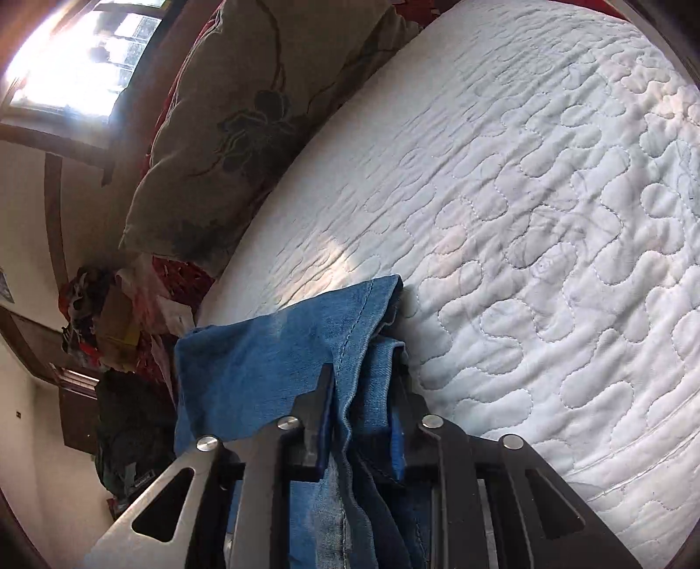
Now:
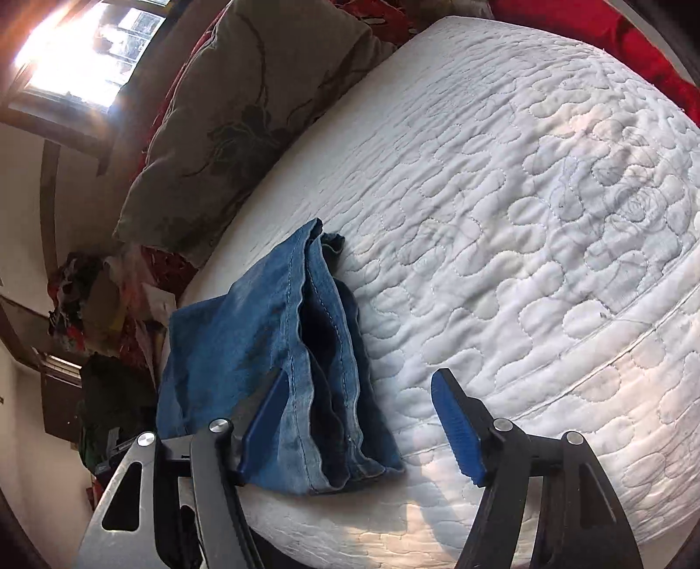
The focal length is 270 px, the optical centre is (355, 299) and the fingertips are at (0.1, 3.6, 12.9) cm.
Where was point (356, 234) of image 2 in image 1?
[434, 227]
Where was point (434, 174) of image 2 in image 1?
[534, 149]
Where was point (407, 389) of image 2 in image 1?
[538, 443]
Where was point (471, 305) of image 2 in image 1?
[622, 324]
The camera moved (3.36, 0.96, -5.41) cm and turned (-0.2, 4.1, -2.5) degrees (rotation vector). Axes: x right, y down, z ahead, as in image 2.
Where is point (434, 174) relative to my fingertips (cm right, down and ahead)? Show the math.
Same point in image 1: (534, 149)
Lens distortion: too large to triangulate
Estimated depth ≈ 15.6 cm
Right of the camera ≈ 5.1 cm
Down from the camera ≈ -8.1 cm
Offset = (right, down, depth) - fingertips = (5.1, -8.1, 15.6) - (0.1, 3.6, 12.9) = (5.0, -11.7, 2.7) cm
Between the fingers? no
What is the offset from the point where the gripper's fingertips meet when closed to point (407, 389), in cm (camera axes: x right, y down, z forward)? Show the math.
Same point in image 1: (538, 443)
Lens distortion: too large to triangulate
Estimated depth ≈ 13.0 cm
Right of the camera ≈ 2.6 cm
Down from the camera ≈ 4.6 cm
Offset = (right, down, depth) - fingertips = (2.6, 4.6, 13.0) - (0.1, 3.6, 12.9) = (2.5, 1.0, 0.1) cm
Between the fingers? maybe
